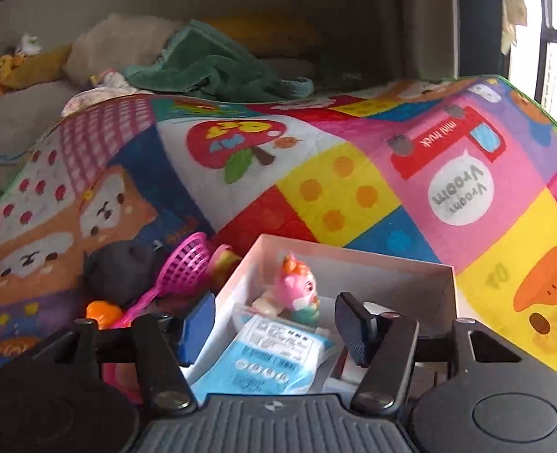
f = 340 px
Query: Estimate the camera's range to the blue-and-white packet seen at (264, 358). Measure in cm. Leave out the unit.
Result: 24.4
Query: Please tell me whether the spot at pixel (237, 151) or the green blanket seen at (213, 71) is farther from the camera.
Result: green blanket seen at (213, 71)
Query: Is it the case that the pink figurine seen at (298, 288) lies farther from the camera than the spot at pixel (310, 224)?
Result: No
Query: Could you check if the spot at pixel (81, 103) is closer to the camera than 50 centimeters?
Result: No
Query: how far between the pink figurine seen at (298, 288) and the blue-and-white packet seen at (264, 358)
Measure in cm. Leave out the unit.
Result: 8.0
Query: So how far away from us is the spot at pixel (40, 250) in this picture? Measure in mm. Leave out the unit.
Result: 443
